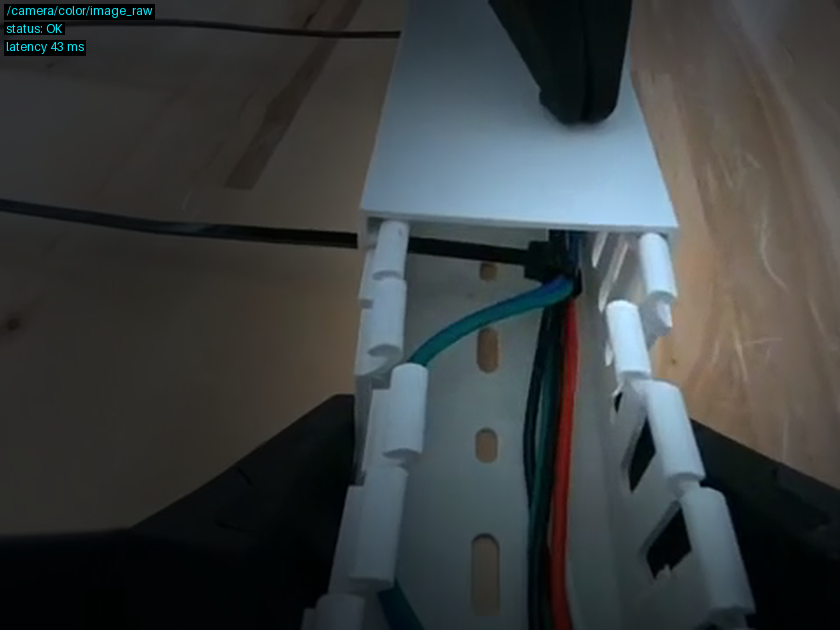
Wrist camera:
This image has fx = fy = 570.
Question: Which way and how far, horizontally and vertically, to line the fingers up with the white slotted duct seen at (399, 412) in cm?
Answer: left 1.5 cm, then up 1.8 cm

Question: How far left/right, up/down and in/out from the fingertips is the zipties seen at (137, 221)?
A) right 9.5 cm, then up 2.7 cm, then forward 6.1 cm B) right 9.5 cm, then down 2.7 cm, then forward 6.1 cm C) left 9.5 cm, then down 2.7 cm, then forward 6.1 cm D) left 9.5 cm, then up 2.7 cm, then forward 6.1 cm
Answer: D)

